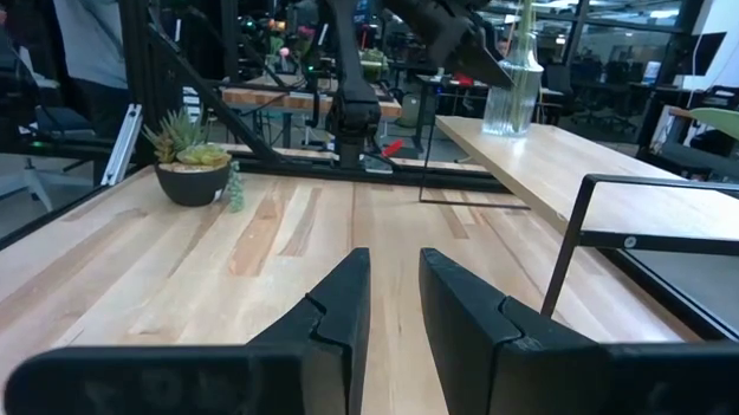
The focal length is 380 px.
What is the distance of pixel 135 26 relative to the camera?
0.594 meters

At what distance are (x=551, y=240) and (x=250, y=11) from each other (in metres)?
2.136

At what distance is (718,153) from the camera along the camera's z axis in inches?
116.37

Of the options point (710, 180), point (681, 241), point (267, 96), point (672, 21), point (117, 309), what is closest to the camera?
point (681, 241)

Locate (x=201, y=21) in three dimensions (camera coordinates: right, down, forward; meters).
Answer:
(-0.934, -1.033, 2.099)

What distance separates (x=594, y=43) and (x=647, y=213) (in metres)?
4.789

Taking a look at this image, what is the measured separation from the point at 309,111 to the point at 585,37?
3.963 m

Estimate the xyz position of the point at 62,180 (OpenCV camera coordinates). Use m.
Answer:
(-1.850, -0.163, 2.270)

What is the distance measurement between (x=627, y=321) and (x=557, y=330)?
0.424 meters

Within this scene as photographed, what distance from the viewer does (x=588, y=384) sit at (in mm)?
38

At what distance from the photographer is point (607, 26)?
402.9 centimetres

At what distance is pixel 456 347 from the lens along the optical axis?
0.075 metres

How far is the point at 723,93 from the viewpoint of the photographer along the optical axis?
9.979 ft

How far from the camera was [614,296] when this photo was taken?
0.438 meters

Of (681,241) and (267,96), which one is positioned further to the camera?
(267,96)

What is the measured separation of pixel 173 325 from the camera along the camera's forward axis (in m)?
0.325

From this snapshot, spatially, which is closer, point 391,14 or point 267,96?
point 391,14

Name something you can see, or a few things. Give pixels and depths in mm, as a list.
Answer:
- dark pot [193,188]: 519 mm
